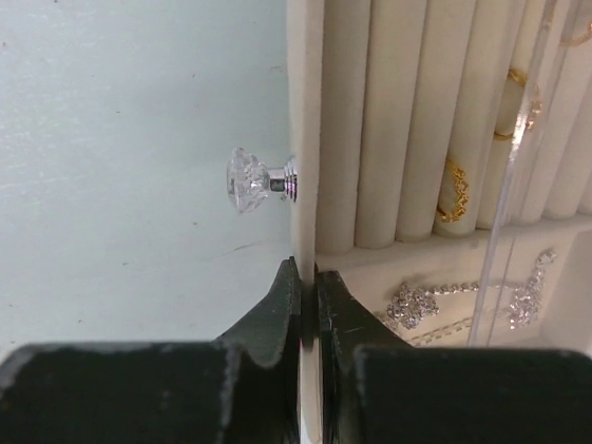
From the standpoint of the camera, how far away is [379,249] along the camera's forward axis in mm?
188

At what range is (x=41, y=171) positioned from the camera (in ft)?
0.553

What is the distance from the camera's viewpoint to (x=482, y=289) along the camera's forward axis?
23.0 cm

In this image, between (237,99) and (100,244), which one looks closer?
(237,99)

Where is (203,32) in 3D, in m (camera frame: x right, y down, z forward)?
(-0.035, -0.072, 0.157)

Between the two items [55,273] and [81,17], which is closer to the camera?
[81,17]

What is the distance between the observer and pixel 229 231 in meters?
0.213

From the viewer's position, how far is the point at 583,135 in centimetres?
19.7

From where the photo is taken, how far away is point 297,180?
127mm

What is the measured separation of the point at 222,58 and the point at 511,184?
0.478 feet

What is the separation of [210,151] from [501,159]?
134mm

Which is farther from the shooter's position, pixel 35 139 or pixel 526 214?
pixel 526 214

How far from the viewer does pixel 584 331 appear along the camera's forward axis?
0.238 metres

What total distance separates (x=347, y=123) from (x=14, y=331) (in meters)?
0.194

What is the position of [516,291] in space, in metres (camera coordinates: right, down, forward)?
(0.133, 0.042, 0.241)

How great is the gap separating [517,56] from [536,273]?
0.134 m

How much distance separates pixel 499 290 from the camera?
9.31 inches
